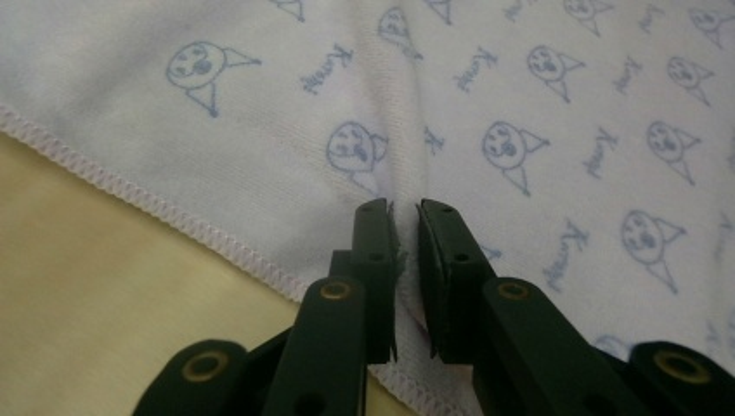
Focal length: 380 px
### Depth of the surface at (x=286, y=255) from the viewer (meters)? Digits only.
0.102

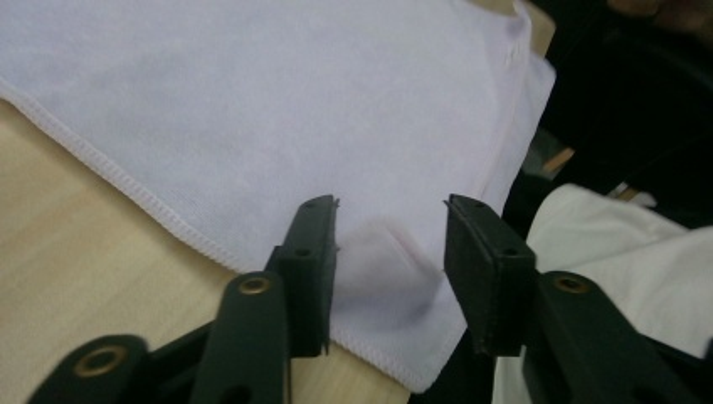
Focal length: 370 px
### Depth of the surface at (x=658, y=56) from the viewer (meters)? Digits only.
0.351

